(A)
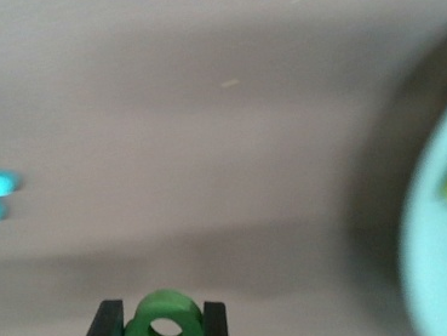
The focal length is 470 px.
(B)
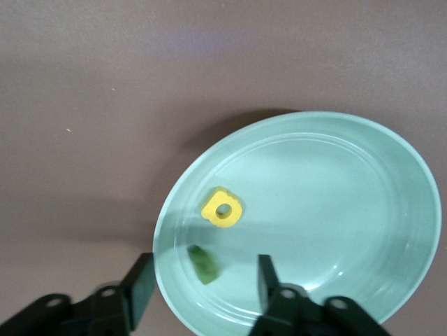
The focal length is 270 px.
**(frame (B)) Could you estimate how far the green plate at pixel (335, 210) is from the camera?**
Estimated at 19.8 centimetres.

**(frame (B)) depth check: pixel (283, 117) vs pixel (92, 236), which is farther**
Pixel (92, 236) is the farther one.

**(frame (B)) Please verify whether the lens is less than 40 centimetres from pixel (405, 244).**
yes

